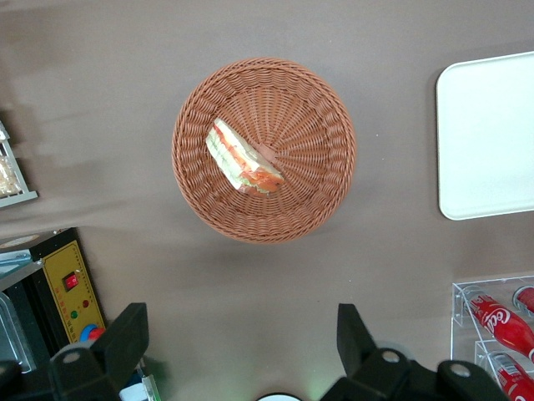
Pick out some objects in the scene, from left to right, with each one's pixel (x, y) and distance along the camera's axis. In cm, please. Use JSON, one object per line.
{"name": "clear plastic food package", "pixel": [9, 183], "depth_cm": 56.4}
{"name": "gray rack", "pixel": [24, 194], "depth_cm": 56.9}
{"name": "black and yellow machine", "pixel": [49, 302], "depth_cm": 51.2}
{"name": "wrapped sandwich", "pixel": [244, 167], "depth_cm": 45.2}
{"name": "round wicker basket", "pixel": [281, 108], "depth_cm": 53.6}
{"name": "clear plastic organizer", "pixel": [471, 342], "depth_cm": 64.2}
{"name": "white tray", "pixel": [486, 107], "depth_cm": 54.1}
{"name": "red soda bottle", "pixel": [507, 327], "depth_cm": 50.9}
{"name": "red soda bottle", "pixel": [513, 379], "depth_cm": 52.2}

